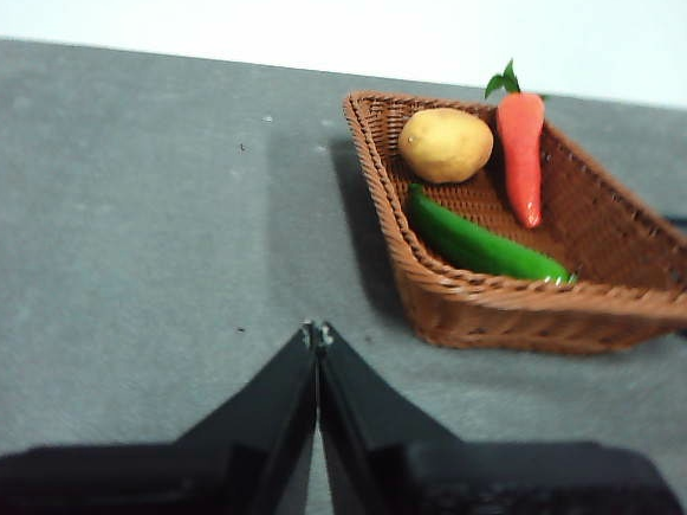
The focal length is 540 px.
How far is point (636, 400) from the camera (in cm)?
30.1
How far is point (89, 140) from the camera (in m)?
0.47
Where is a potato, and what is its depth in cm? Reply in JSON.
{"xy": [446, 143], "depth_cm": 42.7}
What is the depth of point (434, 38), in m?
0.76
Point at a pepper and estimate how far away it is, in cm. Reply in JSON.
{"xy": [479, 243], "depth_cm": 34.2}
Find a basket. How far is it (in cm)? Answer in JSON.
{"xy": [461, 302], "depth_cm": 25.9}
